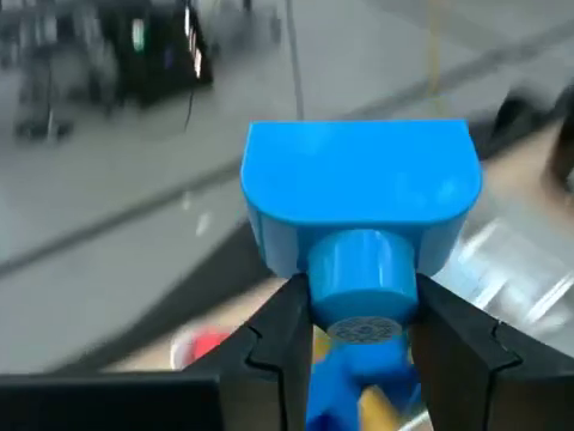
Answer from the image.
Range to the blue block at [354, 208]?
~0.09 m
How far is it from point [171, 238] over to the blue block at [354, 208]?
~1.62 m
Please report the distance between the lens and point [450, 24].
~2.87 m
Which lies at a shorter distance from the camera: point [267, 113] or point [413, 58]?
point [267, 113]
